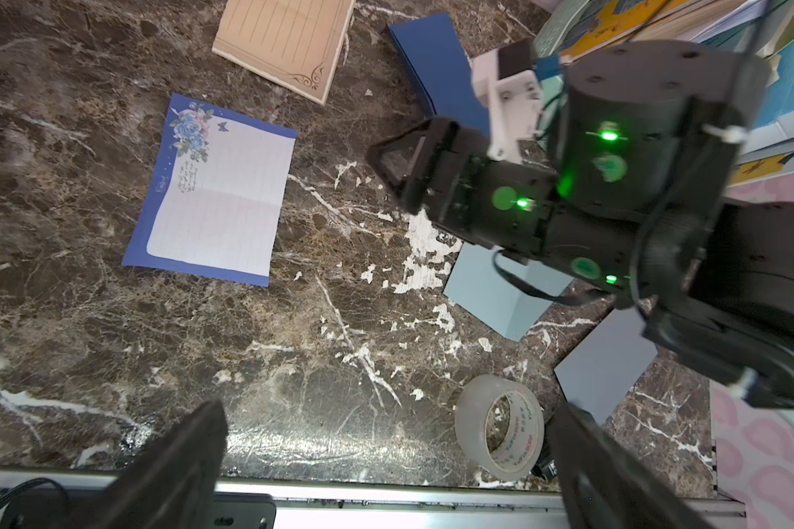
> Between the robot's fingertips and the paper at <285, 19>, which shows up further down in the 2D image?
the robot's fingertips
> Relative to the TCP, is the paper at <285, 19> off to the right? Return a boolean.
false
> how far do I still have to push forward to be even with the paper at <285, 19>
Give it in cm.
40.1 centimeters
